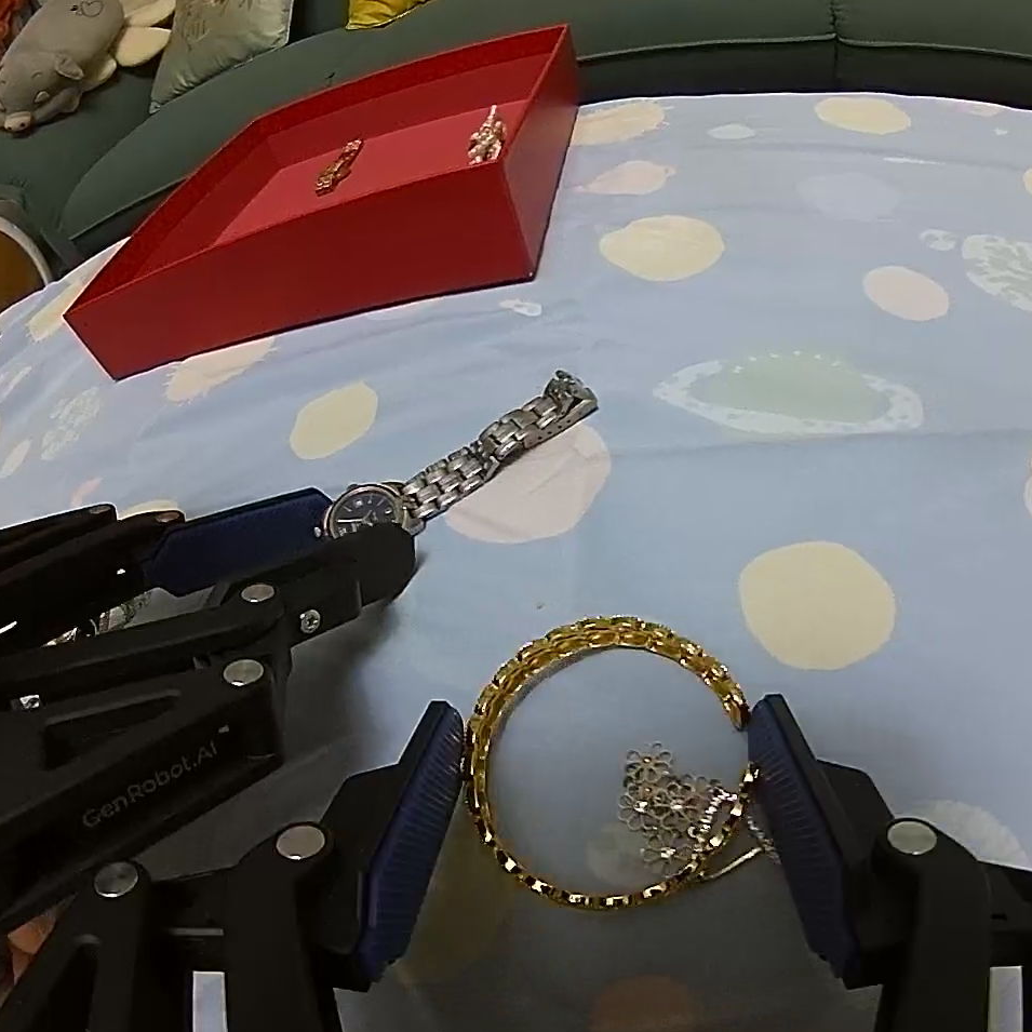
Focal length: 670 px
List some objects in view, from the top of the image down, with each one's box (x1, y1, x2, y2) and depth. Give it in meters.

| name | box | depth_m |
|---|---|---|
| red box | [66, 26, 578, 378] | 0.354 |
| gold brooch | [468, 105, 505, 165] | 0.304 |

